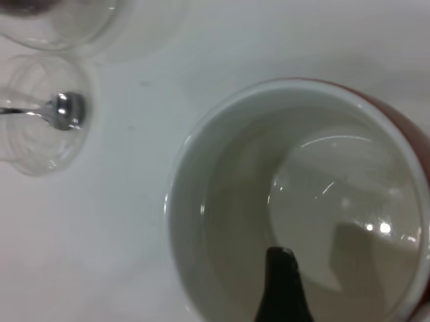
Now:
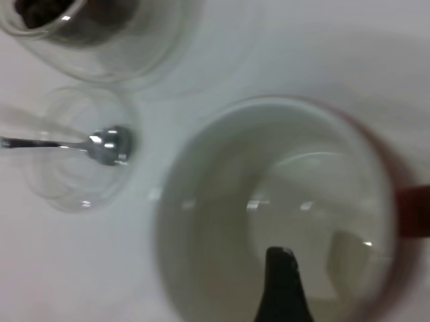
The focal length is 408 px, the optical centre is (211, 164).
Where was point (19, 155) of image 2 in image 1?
out of view
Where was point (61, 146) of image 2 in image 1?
[21, 113]
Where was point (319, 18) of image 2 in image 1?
out of view
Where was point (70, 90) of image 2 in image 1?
[26, 59]
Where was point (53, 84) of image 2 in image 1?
[11, 53]
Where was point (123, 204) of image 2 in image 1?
[79, 166]
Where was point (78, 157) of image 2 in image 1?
[37, 123]
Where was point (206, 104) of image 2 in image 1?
[147, 67]
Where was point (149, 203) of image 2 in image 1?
[101, 164]
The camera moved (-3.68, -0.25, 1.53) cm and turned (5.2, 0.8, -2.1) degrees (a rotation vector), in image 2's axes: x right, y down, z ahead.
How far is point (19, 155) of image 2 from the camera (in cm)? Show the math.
In image 1: out of view, so can't triangulate
Depth ≈ 30.4 cm
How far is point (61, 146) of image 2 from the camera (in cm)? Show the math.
In image 1: (21, 113)
Lens distortion: small
With the camera's turn undone = (21, 113) rotated by (-5.2, -0.8, 2.1) degrees = (17, 143)
Shift in x = 17 - 61 = -44 px
Pixels from centre = 17 - 211 = -194 px
Depth = (focal length × move right - pixels from centre × move ahead) / shift = (408 × (-3.68) - (-194) × 1.53) / (-44) = (-1501.44 - (-296.82)) / (-44) = -1204.62 / (-44) = 27.4 cm
